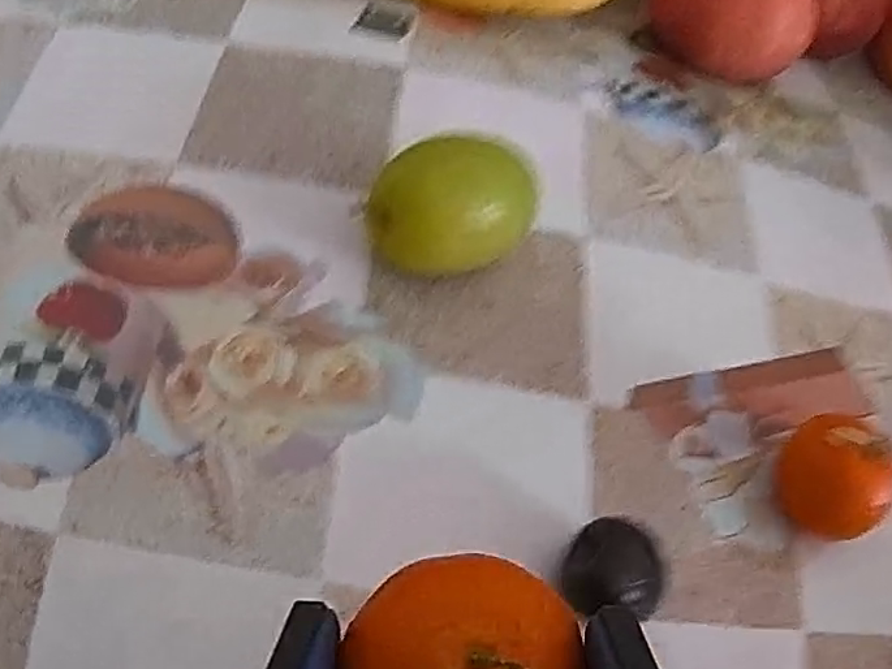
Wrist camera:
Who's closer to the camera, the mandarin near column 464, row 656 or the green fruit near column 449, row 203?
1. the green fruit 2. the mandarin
2

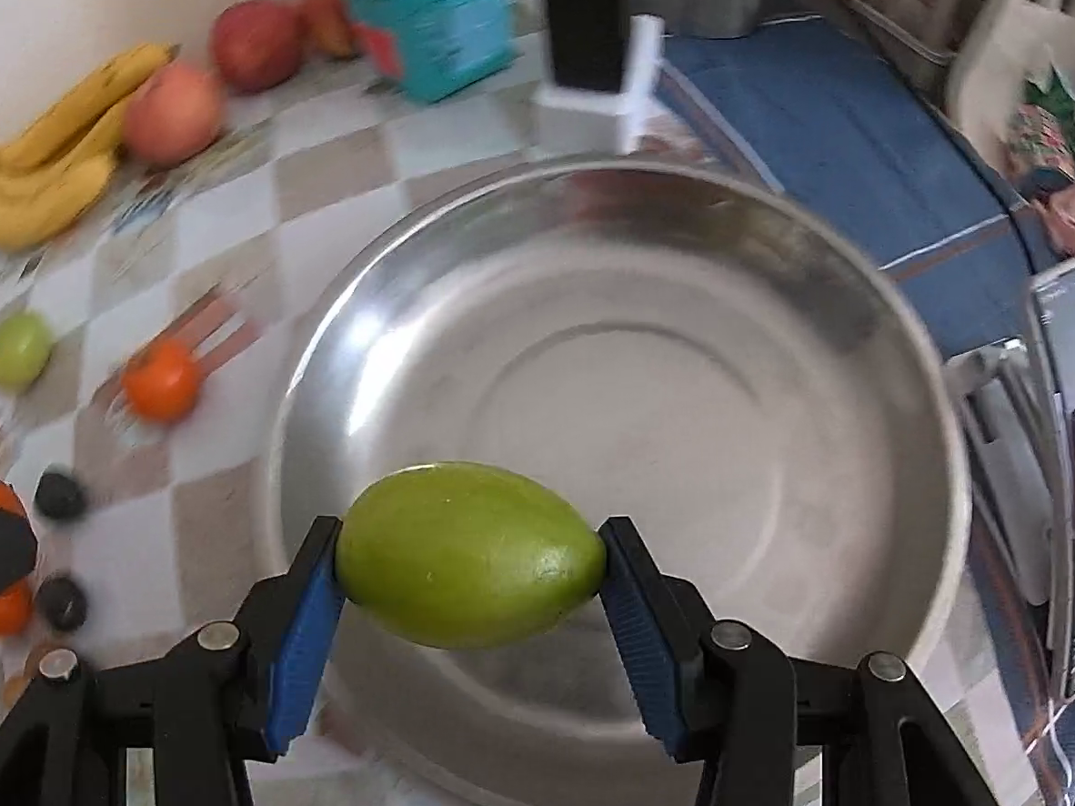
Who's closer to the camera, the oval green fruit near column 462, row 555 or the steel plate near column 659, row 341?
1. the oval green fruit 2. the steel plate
1

